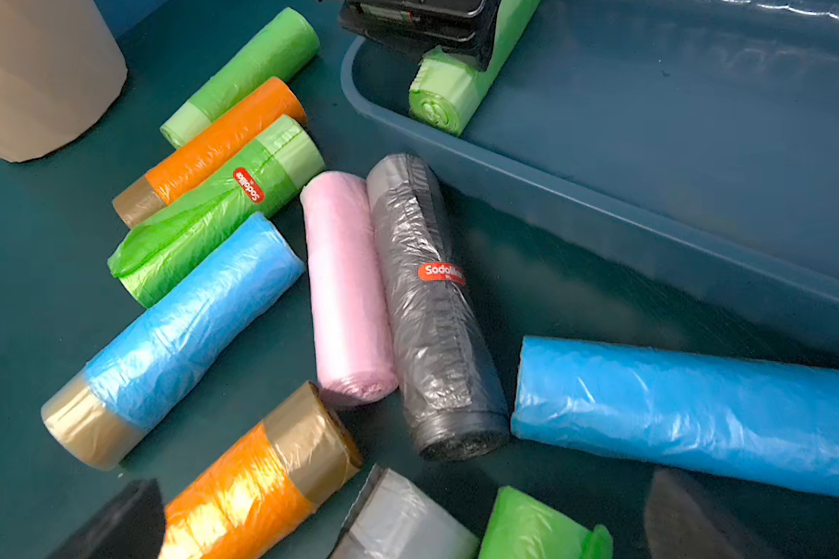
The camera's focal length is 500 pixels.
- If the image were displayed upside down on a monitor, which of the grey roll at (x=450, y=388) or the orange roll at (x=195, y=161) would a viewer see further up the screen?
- the grey roll
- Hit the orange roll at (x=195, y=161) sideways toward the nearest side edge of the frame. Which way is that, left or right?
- left
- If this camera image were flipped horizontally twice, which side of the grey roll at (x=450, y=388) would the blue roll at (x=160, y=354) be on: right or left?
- left
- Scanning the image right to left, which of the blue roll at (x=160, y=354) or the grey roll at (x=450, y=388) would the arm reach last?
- the blue roll
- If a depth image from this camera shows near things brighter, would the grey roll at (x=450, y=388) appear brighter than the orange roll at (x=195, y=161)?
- yes
